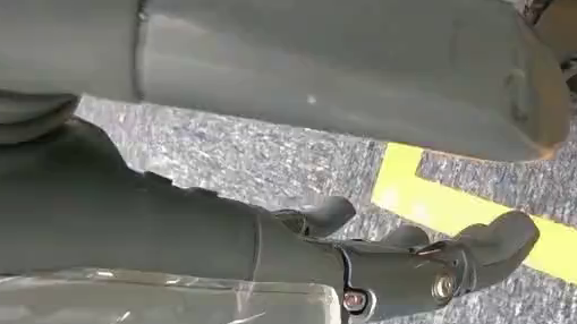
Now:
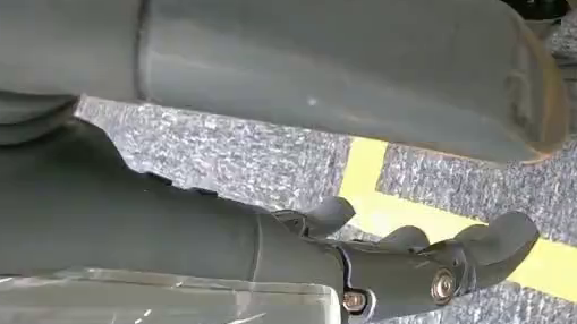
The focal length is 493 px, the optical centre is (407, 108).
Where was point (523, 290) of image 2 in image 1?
[568, 286]
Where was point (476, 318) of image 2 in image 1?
[517, 312]
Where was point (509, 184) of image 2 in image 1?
[557, 175]
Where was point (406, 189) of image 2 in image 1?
[447, 176]
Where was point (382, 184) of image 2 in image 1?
[422, 169]
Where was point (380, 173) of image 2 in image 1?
[420, 158]
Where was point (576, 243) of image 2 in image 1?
out of view
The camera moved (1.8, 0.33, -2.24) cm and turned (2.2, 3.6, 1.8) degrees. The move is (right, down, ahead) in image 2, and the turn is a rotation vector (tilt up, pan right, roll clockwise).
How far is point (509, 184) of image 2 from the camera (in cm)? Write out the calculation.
Same point in image 1: (557, 175)
Lens distortion: small
With the camera's turn undone = (557, 175) rotated by (-2.2, -3.6, -1.8) degrees = (527, 189)
Parallax in x = 527 - 509 = 18 px
Pixels from centre = 527 - 407 = 120 px
Depth = (focal length * move right - pixels from centre * move ahead) / parallax = (493 * 1.8 - 120 * (-2.24)) / 18 = (887.4 - (-268.8)) / 18 = 1156.2 / 18 = 64.2 cm
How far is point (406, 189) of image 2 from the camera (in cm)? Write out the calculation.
Same point in image 1: (447, 176)
Lens distortion: small
With the camera's turn undone = (447, 176) rotated by (-2.2, -3.6, -1.8) degrees = (419, 194)
Parallax in x = 419 - 406 = 13 px
Pixels from centre = 419 - 407 = 12 px
Depth = (focal length * move right - pixels from centre * move ahead) / parallax = (493 * 1.8 - 12 * (-2.24)) / 13 = (887.4 - (-26.88)) / 13 = 914.28 / 13 = 70.3 cm
